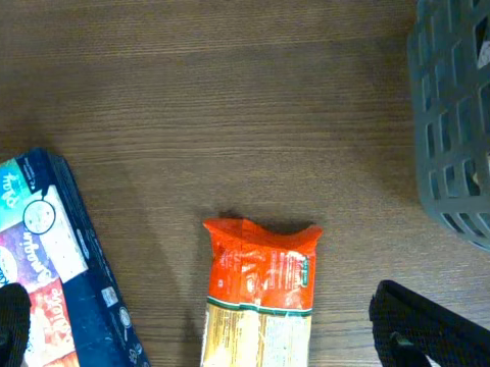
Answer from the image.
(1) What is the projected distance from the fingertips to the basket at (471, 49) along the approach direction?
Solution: Looks like 12.3 cm.
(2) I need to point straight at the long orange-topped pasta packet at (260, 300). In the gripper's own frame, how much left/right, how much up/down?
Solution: The gripper should go 3.9 cm to the right and 11.9 cm down.
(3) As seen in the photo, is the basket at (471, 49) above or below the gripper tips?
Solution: The basket at (471, 49) appears above the gripper tips in the photo.
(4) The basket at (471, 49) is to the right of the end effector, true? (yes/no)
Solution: yes
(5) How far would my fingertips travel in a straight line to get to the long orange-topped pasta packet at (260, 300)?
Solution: I estimate 17.1 cm.
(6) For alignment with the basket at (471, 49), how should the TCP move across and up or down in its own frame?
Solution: The sideways and vertical offset from the gripper's axis to the basket at (471, 49) is 14.3 cm to the right and 5.9 cm up.
